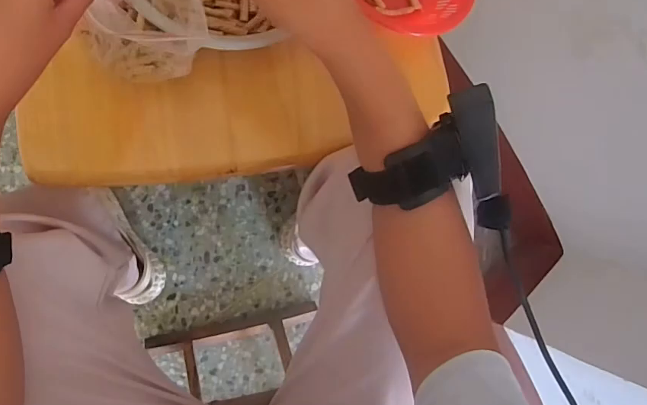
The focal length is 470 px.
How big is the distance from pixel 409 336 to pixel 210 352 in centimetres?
61.6

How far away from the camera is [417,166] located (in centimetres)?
28.1

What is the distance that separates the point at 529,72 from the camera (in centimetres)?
79.8

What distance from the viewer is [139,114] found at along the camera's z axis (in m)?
0.39

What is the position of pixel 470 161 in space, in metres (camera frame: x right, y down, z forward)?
(0.096, -0.024, 0.292)

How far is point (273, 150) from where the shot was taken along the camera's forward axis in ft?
1.38

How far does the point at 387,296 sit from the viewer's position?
1.074 ft

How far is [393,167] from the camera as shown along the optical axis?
27.9 cm

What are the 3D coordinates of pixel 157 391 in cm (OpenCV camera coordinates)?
(-13.7, 17.4, 37.9)

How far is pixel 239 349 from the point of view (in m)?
0.86

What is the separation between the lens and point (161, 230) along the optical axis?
810mm

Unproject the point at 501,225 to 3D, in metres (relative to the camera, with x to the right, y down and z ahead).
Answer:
(0.126, 0.018, 0.311)

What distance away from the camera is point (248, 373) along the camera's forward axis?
2.831ft
